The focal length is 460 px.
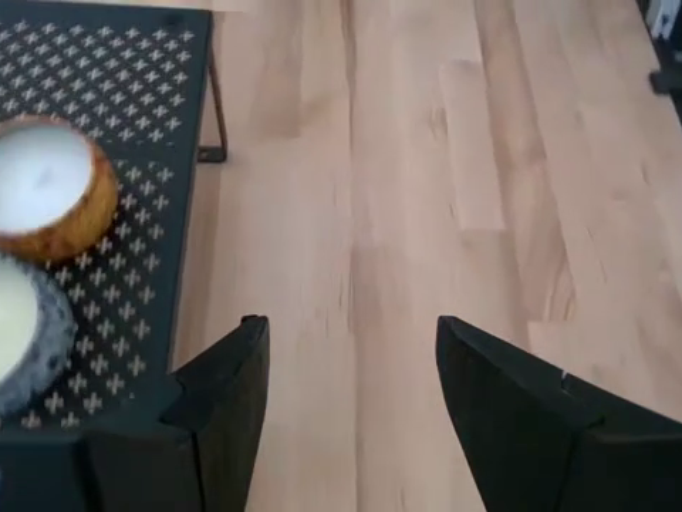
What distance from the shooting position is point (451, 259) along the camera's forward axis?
15.24 inches

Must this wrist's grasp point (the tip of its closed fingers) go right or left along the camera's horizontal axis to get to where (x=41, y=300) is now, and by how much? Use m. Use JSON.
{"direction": "left", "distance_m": 0.119}

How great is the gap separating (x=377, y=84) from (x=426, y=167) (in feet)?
0.331

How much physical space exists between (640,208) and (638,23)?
246 millimetres

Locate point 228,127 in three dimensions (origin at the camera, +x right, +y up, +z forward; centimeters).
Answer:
(-10.2, 11.6, 41.1)

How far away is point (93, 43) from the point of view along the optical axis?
25.7 cm

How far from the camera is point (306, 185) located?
1.303ft

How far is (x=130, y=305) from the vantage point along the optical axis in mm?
204

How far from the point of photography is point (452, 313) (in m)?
0.369

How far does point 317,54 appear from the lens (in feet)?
1.497

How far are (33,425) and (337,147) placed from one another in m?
0.315

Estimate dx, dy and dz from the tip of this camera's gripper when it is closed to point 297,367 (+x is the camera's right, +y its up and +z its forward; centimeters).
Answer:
(-3.6, -6.2, 22.7)

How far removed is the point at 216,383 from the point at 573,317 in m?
0.375

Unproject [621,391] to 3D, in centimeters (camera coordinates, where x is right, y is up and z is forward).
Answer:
(21.5, -10.4, 36.2)

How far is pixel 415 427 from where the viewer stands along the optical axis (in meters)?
0.332

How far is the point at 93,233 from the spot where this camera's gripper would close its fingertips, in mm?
146

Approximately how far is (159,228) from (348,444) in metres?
0.201

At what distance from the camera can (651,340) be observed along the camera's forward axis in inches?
15.08

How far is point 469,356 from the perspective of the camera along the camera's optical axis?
8.9 cm

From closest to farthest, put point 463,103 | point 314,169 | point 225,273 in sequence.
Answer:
point 225,273 → point 314,169 → point 463,103

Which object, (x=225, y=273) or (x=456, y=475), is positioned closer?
(x=456, y=475)

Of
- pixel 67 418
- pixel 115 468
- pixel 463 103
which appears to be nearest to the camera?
pixel 115 468

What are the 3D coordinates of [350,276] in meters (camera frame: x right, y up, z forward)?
(0.007, -0.016, 0.370)

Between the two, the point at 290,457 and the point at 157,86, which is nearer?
the point at 157,86

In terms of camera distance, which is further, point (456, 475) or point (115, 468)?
point (456, 475)

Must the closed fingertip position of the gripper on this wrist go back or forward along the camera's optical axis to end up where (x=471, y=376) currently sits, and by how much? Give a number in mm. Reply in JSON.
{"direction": "back", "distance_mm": 21}

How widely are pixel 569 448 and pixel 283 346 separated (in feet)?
0.960
